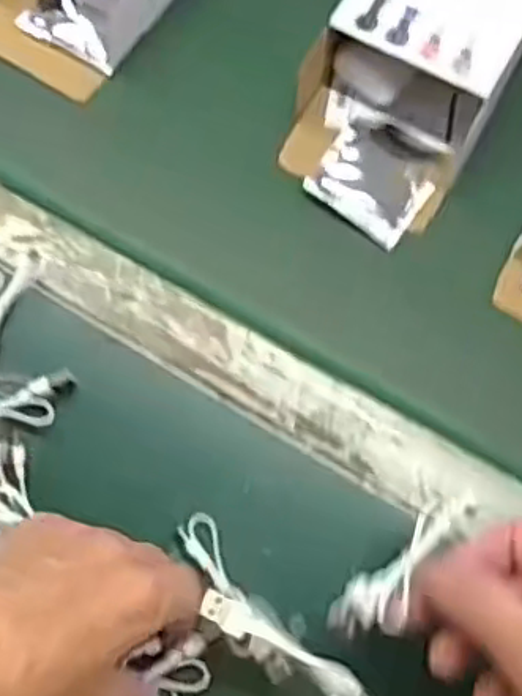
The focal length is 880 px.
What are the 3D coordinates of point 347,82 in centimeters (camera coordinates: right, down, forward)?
(5.2, -16.0, 52.7)

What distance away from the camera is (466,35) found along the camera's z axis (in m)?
0.491

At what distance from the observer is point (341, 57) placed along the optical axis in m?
0.520

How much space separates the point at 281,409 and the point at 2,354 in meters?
0.149

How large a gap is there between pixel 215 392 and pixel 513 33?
25.8 cm

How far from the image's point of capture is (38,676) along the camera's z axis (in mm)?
311

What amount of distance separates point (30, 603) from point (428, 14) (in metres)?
0.374

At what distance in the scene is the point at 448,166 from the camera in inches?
20.20

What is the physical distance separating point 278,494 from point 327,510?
28 mm

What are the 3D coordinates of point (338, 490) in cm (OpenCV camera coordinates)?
(4.2, 7.8, 50.6)

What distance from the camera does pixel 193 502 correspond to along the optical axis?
0.513 m

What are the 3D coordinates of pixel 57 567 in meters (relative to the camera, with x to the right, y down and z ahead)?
(-0.076, 0.081, 0.330)

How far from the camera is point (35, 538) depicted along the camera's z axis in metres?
0.345

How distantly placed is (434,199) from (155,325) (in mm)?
175

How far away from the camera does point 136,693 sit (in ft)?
1.243

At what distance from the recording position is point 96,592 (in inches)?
13.05

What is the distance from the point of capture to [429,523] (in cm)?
39.7
